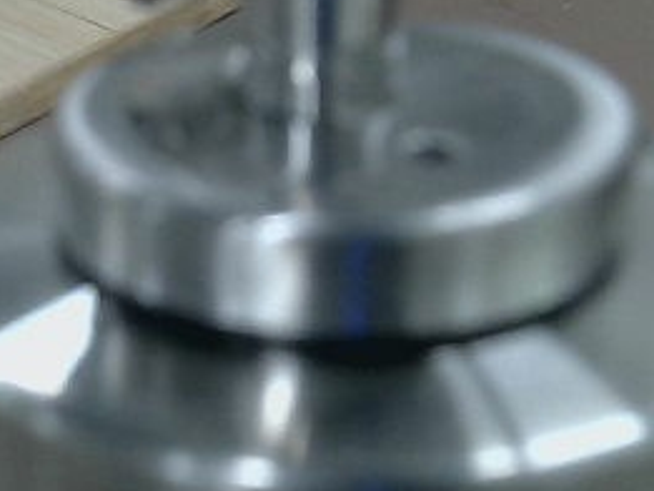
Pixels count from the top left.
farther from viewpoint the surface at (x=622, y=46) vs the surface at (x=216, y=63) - the surface at (x=622, y=46)
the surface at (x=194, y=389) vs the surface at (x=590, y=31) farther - the surface at (x=590, y=31)
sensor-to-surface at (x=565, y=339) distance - 0.28 meters
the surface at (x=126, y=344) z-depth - 0.24 meters
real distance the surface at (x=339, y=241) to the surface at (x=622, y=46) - 0.24 meters
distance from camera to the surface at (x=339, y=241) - 0.24 meters
